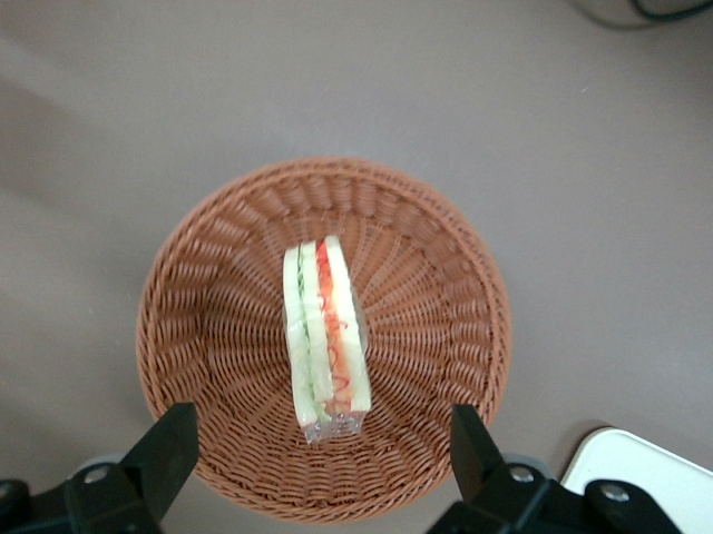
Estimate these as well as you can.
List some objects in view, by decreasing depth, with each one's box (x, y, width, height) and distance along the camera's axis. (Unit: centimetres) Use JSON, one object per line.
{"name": "white plastic object", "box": [561, 428, 152, 106], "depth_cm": 42.2}
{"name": "brown wicker basket", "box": [137, 158, 373, 365], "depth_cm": 38.3}
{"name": "wrapped sandwich", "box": [283, 236, 88, 207], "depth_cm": 29.6}

